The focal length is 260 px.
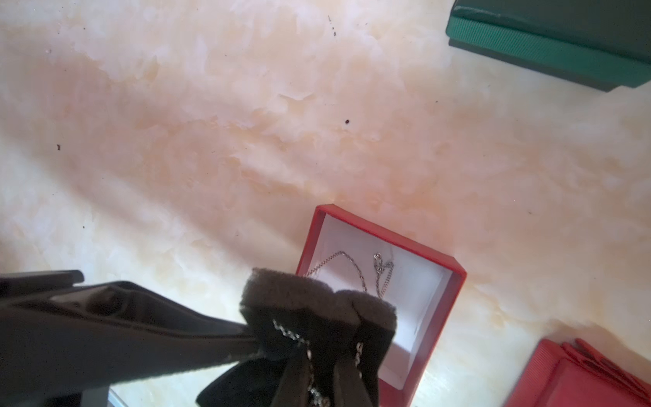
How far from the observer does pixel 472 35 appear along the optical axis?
0.131m

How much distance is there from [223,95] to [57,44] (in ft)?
0.678

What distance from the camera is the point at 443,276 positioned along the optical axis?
0.157 metres

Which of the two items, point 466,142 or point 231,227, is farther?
point 231,227

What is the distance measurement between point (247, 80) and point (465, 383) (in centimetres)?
23.4

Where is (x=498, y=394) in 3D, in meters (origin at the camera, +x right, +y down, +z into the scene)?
(0.099, 0.102, 0.151)

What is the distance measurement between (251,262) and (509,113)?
0.185 m

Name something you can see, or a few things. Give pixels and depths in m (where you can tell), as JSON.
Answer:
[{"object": "necklace", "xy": [381, 265]}, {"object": "red box", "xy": [386, 239], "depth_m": 0.155}]

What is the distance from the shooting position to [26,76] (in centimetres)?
26.4

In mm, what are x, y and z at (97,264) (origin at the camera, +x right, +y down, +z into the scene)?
(-217, 54, 239)

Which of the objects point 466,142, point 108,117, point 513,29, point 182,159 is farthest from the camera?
point 108,117

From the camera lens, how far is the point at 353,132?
0.170 metres

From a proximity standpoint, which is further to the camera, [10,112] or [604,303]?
[10,112]

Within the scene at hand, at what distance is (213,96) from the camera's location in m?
0.199

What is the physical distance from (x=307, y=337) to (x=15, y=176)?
39.1 cm

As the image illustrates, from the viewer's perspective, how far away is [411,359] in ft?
0.532

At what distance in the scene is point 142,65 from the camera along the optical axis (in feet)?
0.718

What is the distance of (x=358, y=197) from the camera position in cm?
17.0
